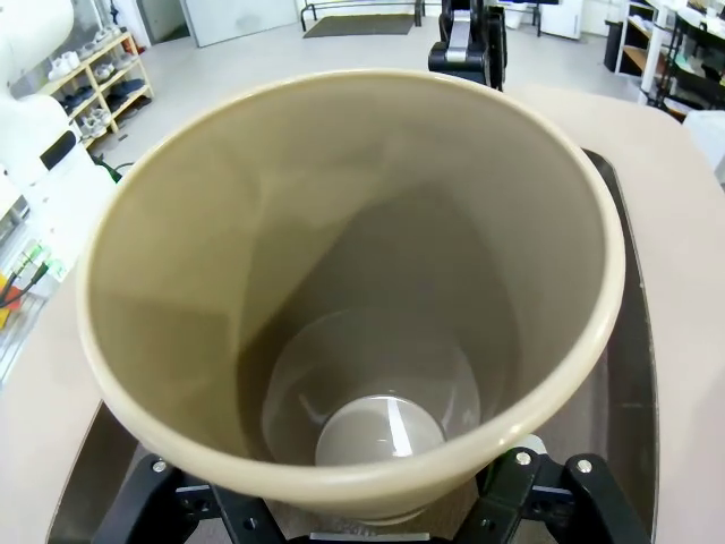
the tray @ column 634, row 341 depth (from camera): 0.189 meters
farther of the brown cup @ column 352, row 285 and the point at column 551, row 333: the brown cup @ column 352, row 285
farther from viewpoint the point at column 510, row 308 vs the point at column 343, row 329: the point at column 343, row 329
